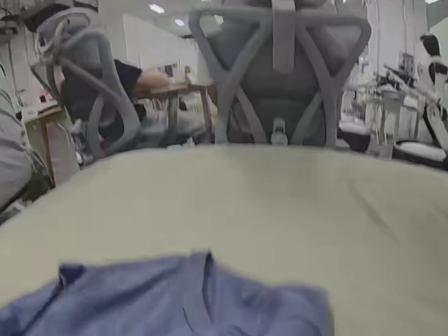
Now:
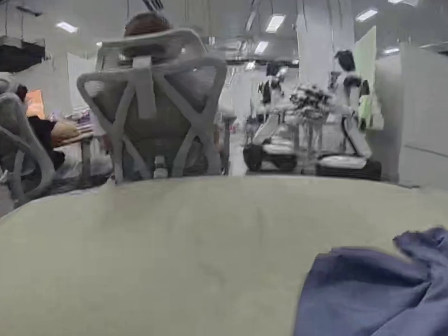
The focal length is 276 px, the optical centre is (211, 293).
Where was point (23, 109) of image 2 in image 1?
[108, 49]
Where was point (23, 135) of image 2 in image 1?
[105, 79]
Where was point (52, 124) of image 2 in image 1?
[138, 72]
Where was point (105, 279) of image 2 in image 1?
[368, 289]
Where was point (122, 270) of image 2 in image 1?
[382, 276]
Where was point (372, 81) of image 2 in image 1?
out of view
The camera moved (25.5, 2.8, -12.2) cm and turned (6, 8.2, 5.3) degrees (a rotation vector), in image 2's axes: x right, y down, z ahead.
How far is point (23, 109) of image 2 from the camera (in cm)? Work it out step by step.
Match in image 1: (108, 49)
Lens distortion: too large to triangulate
Depth ~ 87.7 cm
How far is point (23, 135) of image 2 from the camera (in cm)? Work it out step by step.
Match in image 1: (105, 79)
Lens distortion: too large to triangulate
Depth ~ 97.7 cm
